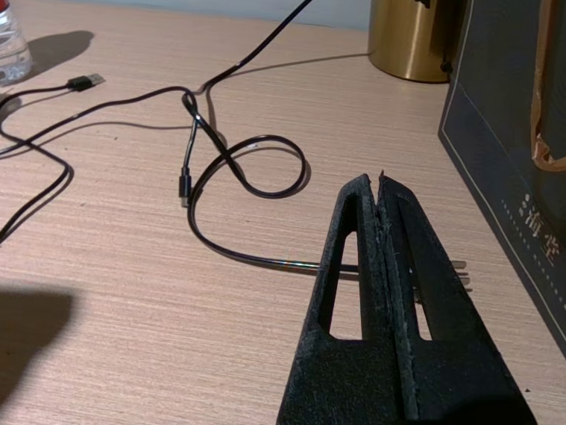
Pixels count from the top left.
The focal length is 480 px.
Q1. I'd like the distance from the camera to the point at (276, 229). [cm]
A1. 33.1

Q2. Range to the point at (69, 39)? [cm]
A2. 55.1

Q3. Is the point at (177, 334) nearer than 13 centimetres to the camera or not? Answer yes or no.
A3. No.

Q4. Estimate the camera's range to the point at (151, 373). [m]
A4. 0.259

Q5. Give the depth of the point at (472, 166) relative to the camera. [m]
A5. 0.330

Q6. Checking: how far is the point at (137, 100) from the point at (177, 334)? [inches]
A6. 10.2

